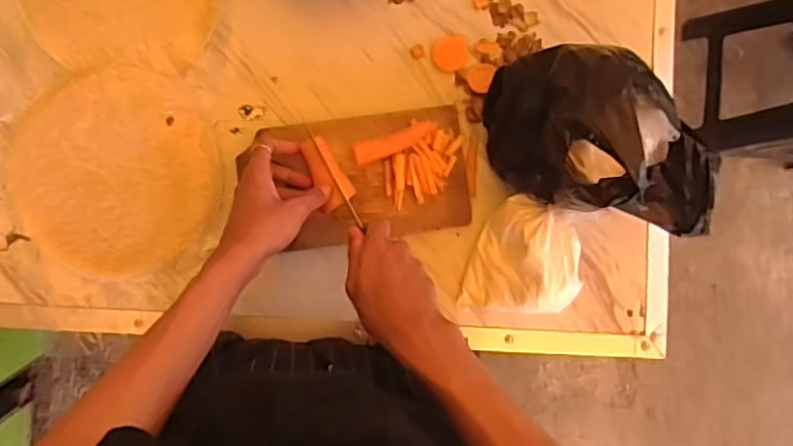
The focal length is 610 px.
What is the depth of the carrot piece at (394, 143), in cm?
63.9
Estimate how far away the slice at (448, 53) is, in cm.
67.4
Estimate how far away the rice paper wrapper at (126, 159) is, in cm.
64.7
